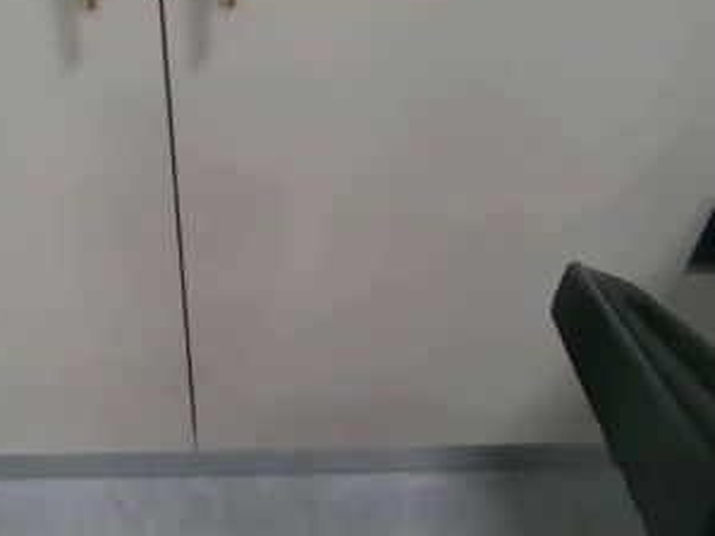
| the spot at (x=527, y=372) depth value | 76.8 centimeters |
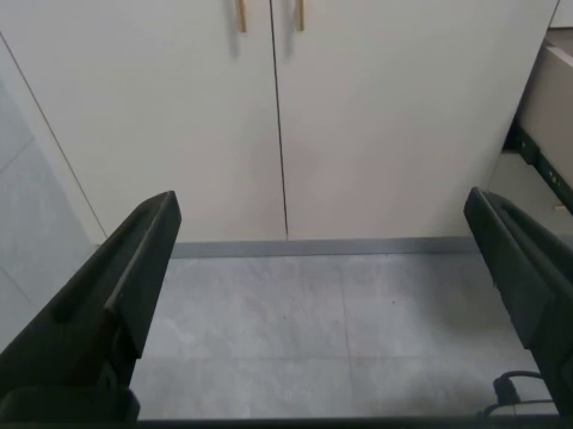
| the spot at (x=23, y=182) depth value | 67.0 centimeters |
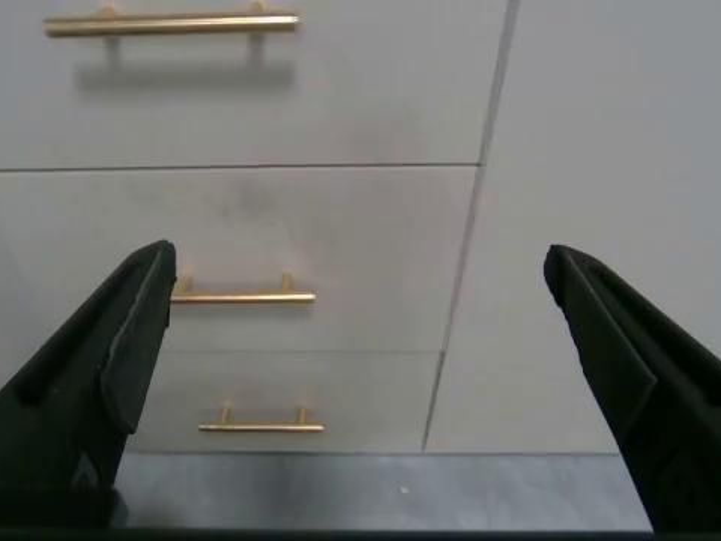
| the spot at (x=424, y=332) depth value | 54.7 centimeters |
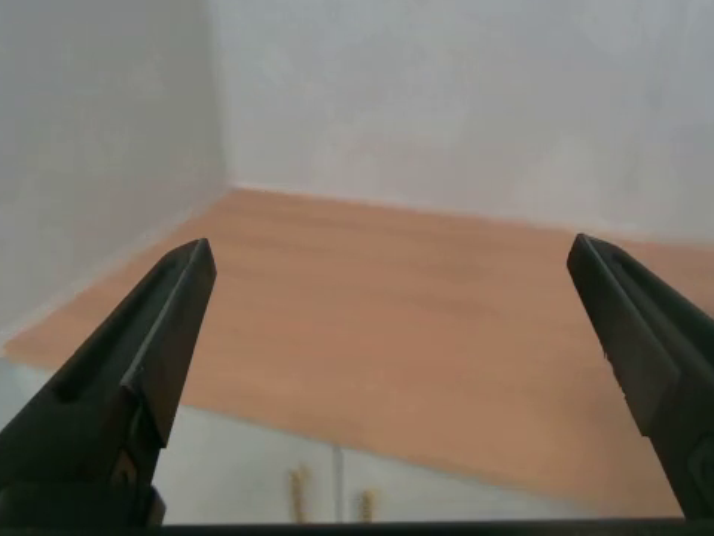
| the spot at (x=287, y=174) depth value | 101.2 centimeters |
